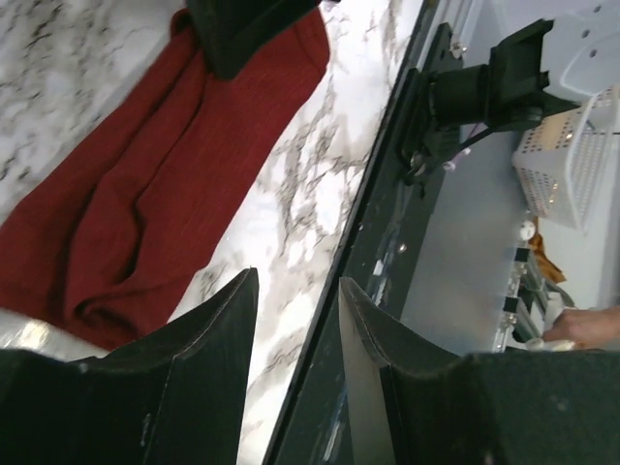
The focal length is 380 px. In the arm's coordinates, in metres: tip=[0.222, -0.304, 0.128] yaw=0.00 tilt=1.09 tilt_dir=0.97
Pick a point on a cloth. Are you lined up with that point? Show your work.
Cloth: at (104, 247)
Spot straight below the gripper: (181, 265)
Gap right in the picture: about -0.042 m
Gap up in the picture: about 0.013 m
Picture right, in the arm's axes = (cos(yaw), sin(yaw)) = (cos(0.00), sin(0.00)) = (1.000, 0.000)
Picture up, in the arm's axes = (-sin(yaw), cos(yaw)) = (0.000, 1.000)
Move = gap right * picture right + gap up * picture up = -0.042 * (1.000, 0.000) + 0.013 * (0.000, 1.000) = (-0.042, 0.013) m
New position = tip + move = (0.222, -0.304) + (-0.042, 0.013) = (0.180, -0.291) m
Distance to move = sqrt((-0.042)^2 + 0.013^2) = 0.044 m
Lined up (within 0.02 m)? 0.044 >= 0.02, so no
